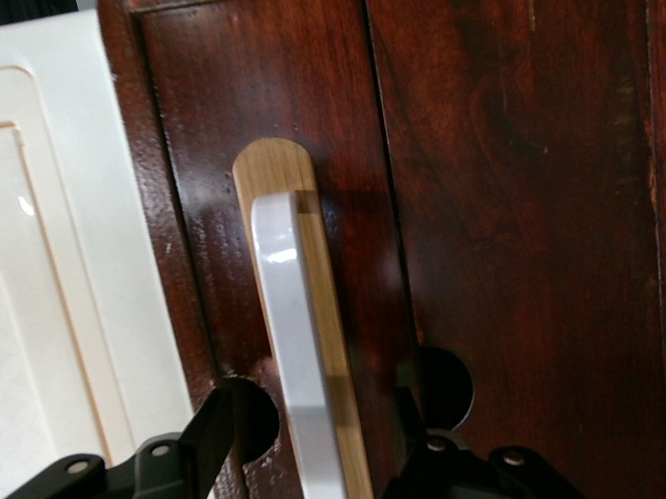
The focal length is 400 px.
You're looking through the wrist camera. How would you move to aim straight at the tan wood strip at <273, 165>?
1.1cm left; 8.6cm up

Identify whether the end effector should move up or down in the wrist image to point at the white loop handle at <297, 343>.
up

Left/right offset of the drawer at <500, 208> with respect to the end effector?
7.3cm right

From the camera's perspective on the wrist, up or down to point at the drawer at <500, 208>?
up

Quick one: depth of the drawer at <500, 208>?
15.0cm

